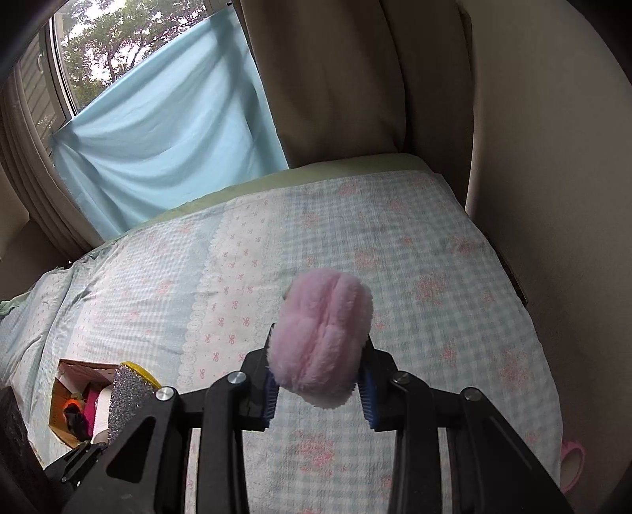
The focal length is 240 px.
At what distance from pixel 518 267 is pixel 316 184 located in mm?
544

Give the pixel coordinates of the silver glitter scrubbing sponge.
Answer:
(126,399)

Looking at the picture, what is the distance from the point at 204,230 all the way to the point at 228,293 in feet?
0.810

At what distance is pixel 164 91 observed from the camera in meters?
0.583

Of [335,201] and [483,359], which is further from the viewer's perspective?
[335,201]

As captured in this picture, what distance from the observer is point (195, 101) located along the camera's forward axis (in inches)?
25.36

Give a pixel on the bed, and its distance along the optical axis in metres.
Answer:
(435, 257), 0.348 metres

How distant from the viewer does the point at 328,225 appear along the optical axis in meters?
0.455

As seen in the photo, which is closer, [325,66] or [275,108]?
[325,66]

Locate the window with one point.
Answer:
(99, 44)

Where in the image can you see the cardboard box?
(63, 396)

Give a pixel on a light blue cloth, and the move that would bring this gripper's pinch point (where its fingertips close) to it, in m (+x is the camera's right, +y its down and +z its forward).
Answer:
[166, 135], offset (-0.607, -0.580, 0.591)

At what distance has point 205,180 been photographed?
0.902 metres

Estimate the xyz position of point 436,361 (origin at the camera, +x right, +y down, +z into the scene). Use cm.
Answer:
(14.3, 10.9, 25.2)

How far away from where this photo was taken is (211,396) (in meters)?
0.067

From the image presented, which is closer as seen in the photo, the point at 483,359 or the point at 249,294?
the point at 483,359

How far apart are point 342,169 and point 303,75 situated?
27.9 cm

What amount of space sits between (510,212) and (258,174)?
2.914 ft

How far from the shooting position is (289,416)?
256mm

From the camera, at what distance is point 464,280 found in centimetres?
30.8

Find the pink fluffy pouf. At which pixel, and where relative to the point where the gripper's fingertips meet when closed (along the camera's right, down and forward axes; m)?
[322,340], offset (0.001, -0.010, -0.042)

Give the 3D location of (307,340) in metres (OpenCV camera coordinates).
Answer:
(-0.004, 0.026, 0.088)

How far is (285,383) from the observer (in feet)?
0.276
